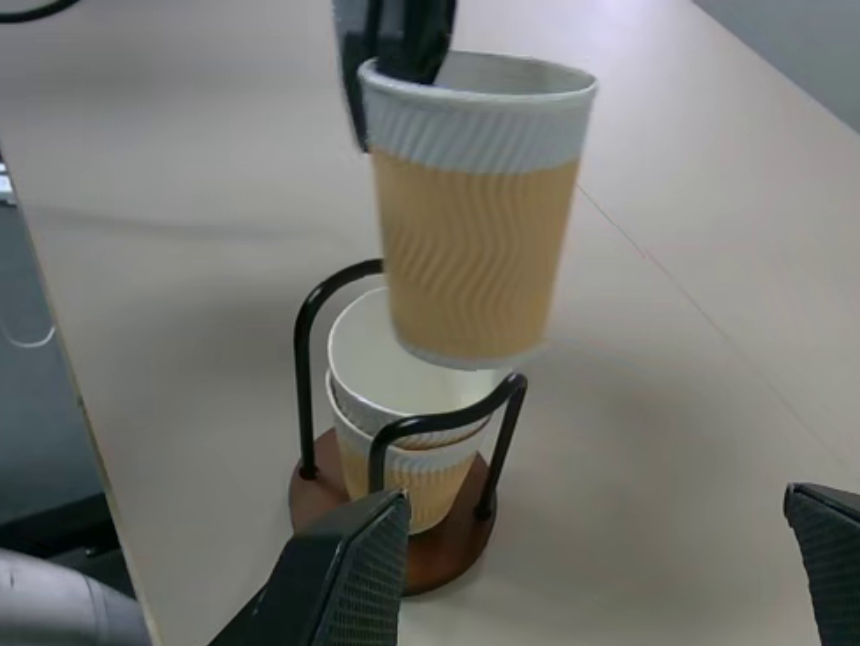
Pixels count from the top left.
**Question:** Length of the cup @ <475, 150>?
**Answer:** around 10.5 cm

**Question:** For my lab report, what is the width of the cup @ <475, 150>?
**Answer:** around 5.9 cm

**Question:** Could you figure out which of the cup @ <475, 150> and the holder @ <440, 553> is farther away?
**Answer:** the holder

